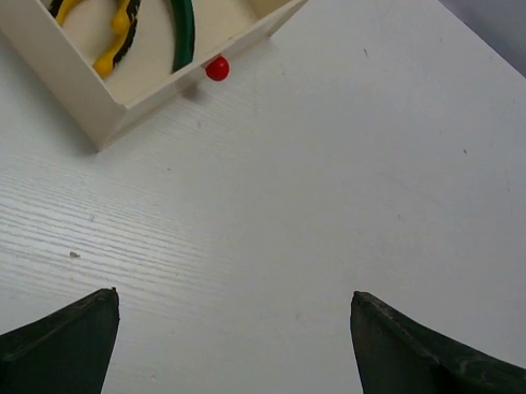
Input: By how much should the gripper move forward to bring its tips level with the yellow pliers near 116,39? [cm] Return JSON.
Output: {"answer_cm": 24}
Input: By how much should the gripper move forward to bring its tips level with the green handle near 183,29? [cm] Return JSON.
Output: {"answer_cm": 28}
Input: By how much should the gripper move forward to bring its tips level with the tiny red knob near 217,68? [cm] Return JSON.
Output: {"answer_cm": 24}
Input: Please say if the tiny red knob near 217,68 is on the left or right of the tool. Return JSON.
Output: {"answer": "left"}
Input: Sideways adjustment for the green handle near 183,29? [cm] Return JSON. Positive means right.
Output: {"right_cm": -5}
Input: Quick one: is the yellow pliers near 116,39 leftward of the tool tip? Return JSON.
Output: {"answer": true}
